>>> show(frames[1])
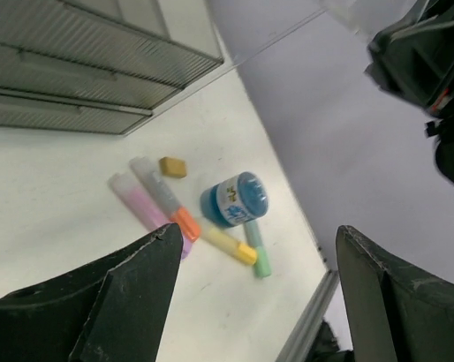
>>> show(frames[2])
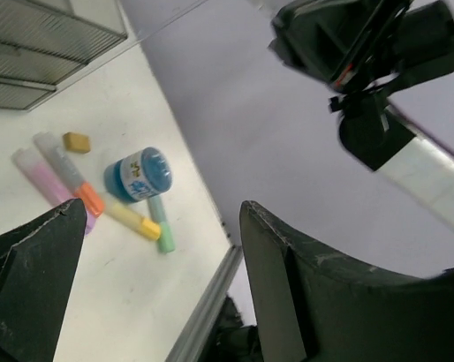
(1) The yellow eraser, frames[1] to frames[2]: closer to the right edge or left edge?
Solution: left edge
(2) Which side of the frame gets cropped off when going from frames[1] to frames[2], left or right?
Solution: left
